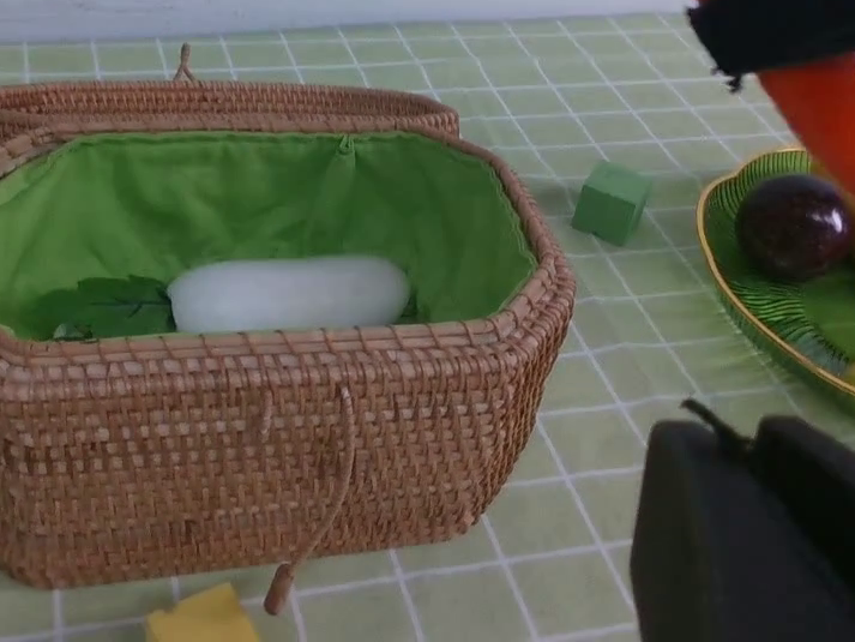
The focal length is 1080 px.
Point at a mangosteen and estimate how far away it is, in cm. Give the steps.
Pixel: (794, 220)
Edges: (773, 177), (812, 278)
Size in pixels = √((812 - 773)² + (278 - 177)²) = 108 px
Real size ≈ 5.8 cm
Depth = focal length · real size / size in pixels = 1080 · 5.8 / 108 = 58.0 cm
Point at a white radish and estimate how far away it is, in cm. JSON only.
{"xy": [341, 289], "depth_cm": 51.3}
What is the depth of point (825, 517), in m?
0.095
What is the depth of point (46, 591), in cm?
44.4
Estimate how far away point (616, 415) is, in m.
0.537
